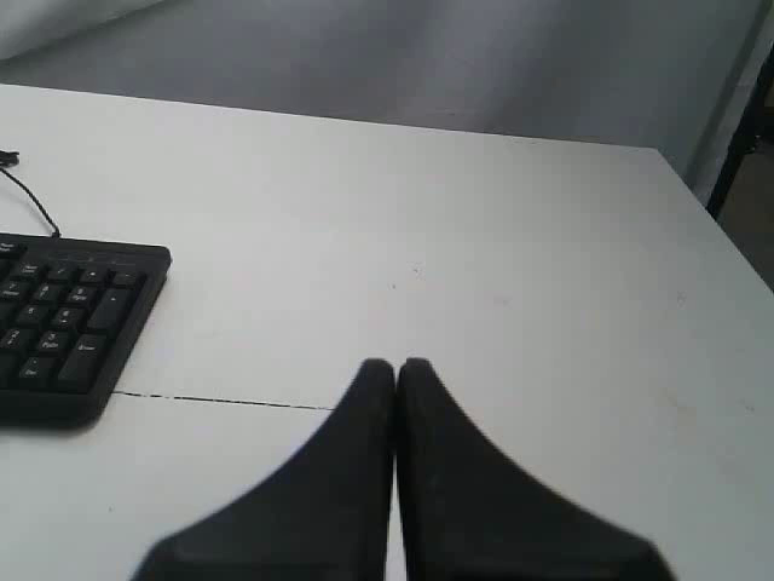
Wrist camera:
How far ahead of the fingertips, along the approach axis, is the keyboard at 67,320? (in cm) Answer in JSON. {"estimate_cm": 20.8}
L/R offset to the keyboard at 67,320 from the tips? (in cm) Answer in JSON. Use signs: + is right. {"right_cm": -17.9}
